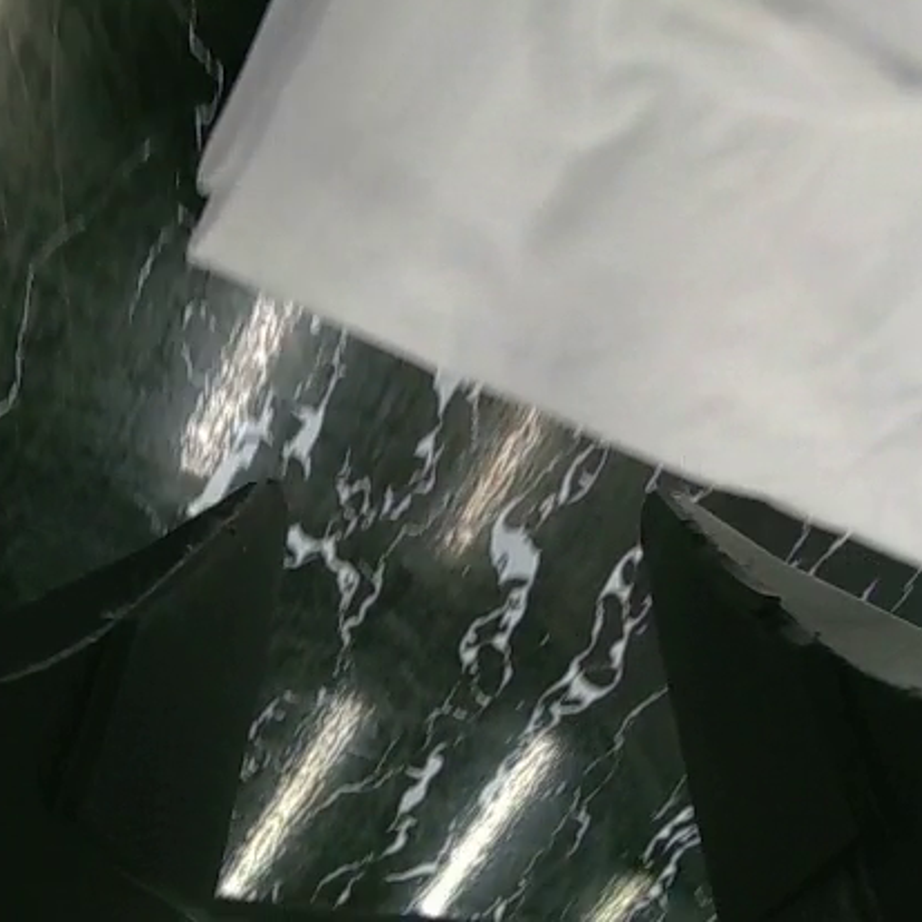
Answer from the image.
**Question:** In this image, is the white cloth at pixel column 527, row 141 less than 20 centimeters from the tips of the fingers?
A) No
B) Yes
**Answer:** B

